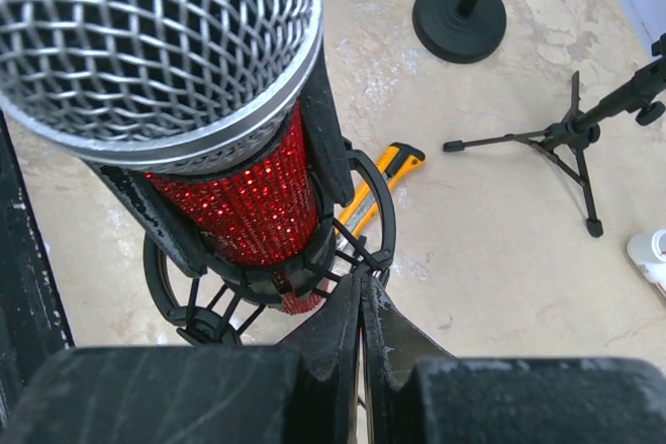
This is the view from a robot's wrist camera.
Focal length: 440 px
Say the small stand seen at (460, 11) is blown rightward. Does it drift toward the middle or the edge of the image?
the edge
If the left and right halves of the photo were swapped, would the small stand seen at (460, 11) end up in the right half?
no
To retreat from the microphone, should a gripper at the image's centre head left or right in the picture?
right
